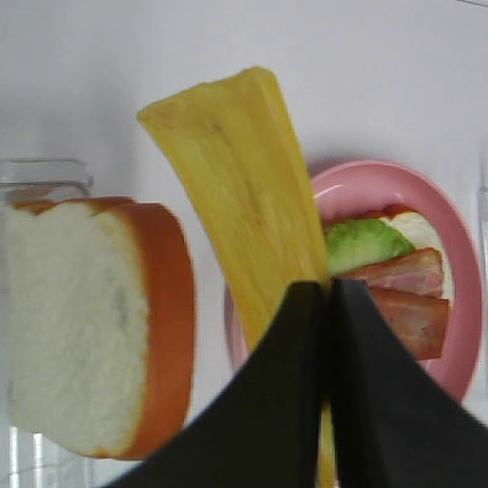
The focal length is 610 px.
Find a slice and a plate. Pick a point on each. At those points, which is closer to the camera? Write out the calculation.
Slice: at (100, 274), depth ~ 23.5 cm
Plate: at (353, 188), depth ~ 43.0 cm
Compare the depths: 23.5 < 43.0
Answer: slice
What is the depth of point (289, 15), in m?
0.422
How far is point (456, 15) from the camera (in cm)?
51.8
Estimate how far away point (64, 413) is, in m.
0.249
